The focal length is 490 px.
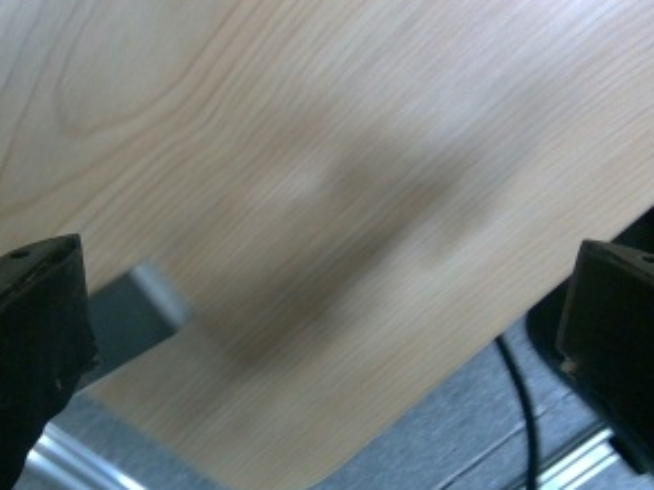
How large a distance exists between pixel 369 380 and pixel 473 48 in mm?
90

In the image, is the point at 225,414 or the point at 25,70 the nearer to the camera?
the point at 25,70

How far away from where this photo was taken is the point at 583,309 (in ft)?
0.30

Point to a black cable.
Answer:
(529, 419)

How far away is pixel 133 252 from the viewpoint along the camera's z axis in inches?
4.61

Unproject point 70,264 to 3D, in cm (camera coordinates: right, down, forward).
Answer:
(-4.4, 0.3, 7.9)

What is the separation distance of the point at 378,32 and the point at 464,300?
0.07 m

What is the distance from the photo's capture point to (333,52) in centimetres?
10.9

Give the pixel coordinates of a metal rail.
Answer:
[82, 464]

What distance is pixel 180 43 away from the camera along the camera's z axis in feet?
0.34

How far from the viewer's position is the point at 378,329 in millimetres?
134

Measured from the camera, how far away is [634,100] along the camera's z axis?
124 mm

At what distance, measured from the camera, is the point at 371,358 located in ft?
0.45

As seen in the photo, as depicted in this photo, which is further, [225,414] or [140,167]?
[225,414]

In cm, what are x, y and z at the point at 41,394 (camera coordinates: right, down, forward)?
(-4.5, 2.3, 7.2)

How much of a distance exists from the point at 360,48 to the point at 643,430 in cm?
8.9

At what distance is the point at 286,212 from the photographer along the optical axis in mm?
120

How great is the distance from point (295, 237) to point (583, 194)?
0.242ft

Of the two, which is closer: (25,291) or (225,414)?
(25,291)
